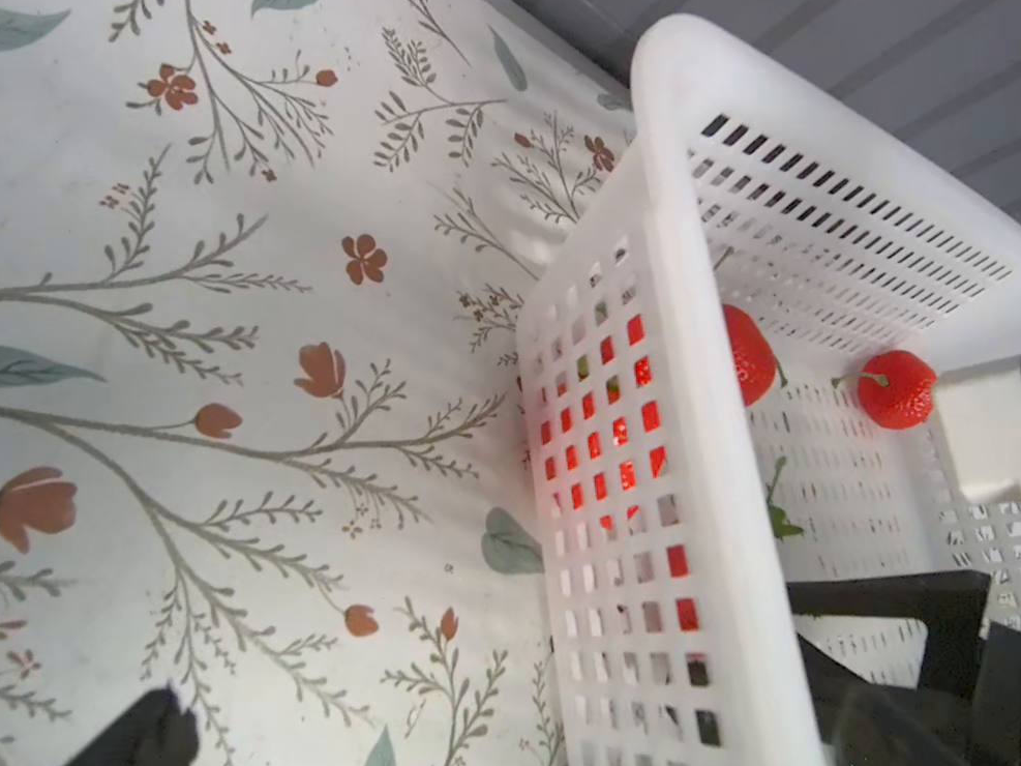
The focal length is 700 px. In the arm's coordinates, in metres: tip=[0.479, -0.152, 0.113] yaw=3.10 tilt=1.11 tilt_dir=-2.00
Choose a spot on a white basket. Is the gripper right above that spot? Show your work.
White basket: pixel (877, 258)
Where the gripper would land: (259, 733)
Gap right in the picture: about 0.208 m
Gap up in the picture: about 0.167 m
Picture right, in the arm's axes = (cos(yaw), sin(yaw)) = (cos(3.10), sin(3.10)) = (-0.999, 0.042)
Picture up, in the arm's axes = (-sin(yaw), cos(yaw)) = (-0.042, -0.999)
Move = gap right * picture right + gap up * picture up = 0.208 * (-0.999, 0.042) + 0.167 * (-0.042, -0.999) = (-0.215, -0.158) m
Goal = tip + move = (0.479, -0.152) + (-0.215, -0.158) = (0.264, -0.310) m
Distance to move = sqrt((-0.215)^2 + (-0.158)^2) = 0.267 m
Lined up (within 0.02 m)? 0.267 >= 0.02, so no
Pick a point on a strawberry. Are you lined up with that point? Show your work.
Strawberry: pixel (898, 383)
Where the gripper would land: (259, 733)
Gap right in the picture: about 0.297 m
Gap up in the picture: about 0.152 m
Picture right, in the arm's axes = (cos(yaw), sin(yaw)) = (cos(3.10), sin(3.10)) = (-0.999, 0.042)
Picture up, in the arm's axes = (-sin(yaw), cos(yaw)) = (-0.042, -0.999)
Move = gap right * picture right + gap up * picture up = 0.297 * (-0.999, 0.042) + 0.152 * (-0.042, -0.999) = (-0.303, -0.139) m
Goal = tip + move = (0.479, -0.152) + (-0.303, -0.139) = (0.176, -0.291) m
Distance to move = sqrt((-0.303)^2 + (-0.139)^2) = 0.333 m
Lined up (within 0.02 m)? 0.333 >= 0.02, so no
